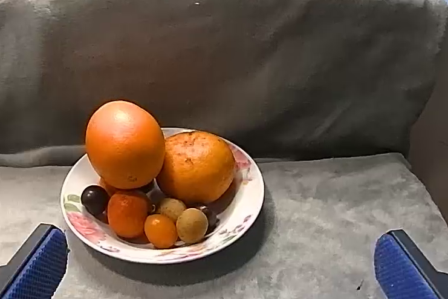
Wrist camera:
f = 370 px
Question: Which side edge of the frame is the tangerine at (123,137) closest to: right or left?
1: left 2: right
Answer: 1

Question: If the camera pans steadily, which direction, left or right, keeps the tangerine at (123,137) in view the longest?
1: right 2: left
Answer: 2

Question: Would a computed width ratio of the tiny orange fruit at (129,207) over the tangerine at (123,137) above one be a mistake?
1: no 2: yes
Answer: 2

